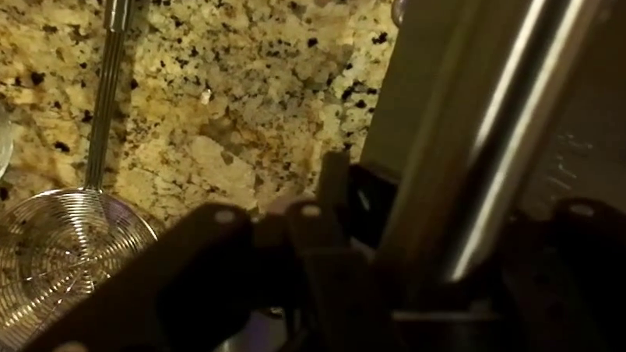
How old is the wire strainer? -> I can't tell its age from the photo.
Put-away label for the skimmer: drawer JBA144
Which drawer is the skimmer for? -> Drawer JBA144
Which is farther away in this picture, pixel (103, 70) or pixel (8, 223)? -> pixel (8, 223)
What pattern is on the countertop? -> Tan and black speckles
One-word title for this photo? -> Kitchen
